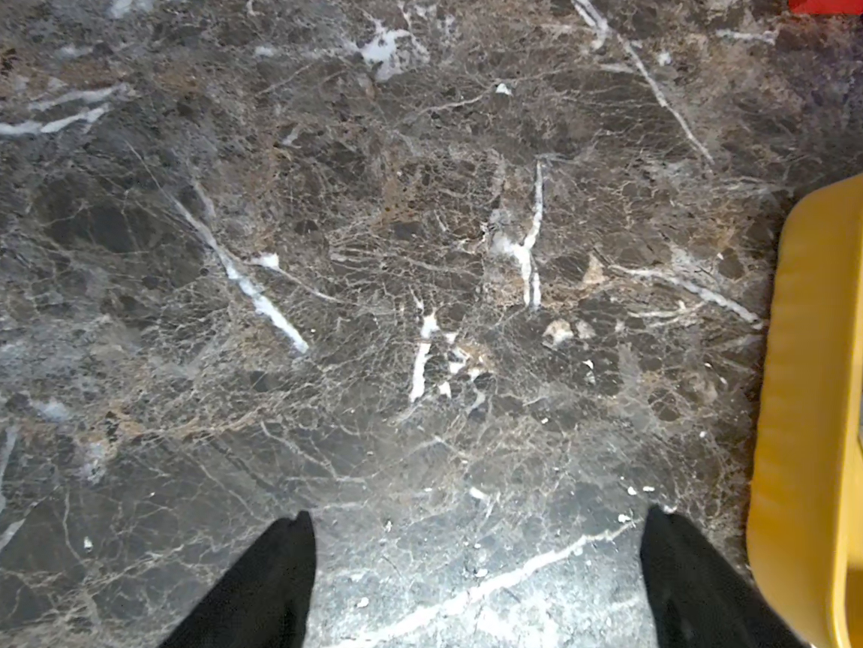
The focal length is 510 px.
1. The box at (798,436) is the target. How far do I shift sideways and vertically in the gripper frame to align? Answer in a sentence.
Aligning the claw with the box at (798,436) in the gripper's frame takes 6.2 inches to the right and 3.8 inches down.
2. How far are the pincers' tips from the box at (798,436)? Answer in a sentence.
The Euclidean distance from the gripper fingertips to the box at (798,436) is 8.6 inches.
